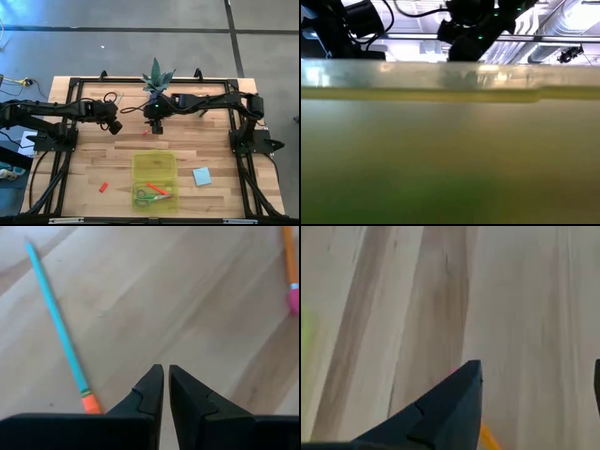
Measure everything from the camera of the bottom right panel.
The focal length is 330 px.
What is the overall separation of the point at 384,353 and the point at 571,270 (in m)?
0.162

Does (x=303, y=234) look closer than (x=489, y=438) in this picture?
No

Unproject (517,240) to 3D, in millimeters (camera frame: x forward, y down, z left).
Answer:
(276, -84, -57)

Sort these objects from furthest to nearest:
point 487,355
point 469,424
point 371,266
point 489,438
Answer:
point 371,266
point 487,355
point 489,438
point 469,424

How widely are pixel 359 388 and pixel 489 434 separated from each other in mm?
93

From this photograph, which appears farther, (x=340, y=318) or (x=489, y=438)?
(x=340, y=318)

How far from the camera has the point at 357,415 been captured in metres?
0.238

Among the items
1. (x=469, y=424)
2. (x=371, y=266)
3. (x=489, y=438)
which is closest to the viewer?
(x=469, y=424)

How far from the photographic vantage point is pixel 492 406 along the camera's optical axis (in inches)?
9.28

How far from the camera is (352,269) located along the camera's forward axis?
27.1 centimetres

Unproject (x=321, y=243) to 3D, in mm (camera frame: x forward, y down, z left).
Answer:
(280, -75, 99)

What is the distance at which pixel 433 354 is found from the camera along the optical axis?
0.249 meters

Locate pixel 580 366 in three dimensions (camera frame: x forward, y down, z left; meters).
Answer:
(0.241, 0.022, -0.098)

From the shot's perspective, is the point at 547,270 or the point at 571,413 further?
the point at 547,270

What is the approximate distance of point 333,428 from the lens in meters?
0.236

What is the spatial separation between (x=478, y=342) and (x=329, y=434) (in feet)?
0.375

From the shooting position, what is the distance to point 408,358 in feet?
0.815

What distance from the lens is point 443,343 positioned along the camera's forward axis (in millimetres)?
251

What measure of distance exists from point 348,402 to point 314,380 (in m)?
0.028

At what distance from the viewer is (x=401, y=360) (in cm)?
24.8

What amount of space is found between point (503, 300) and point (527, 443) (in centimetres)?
10.7

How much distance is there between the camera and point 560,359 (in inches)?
9.57

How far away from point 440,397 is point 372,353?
0.179 m
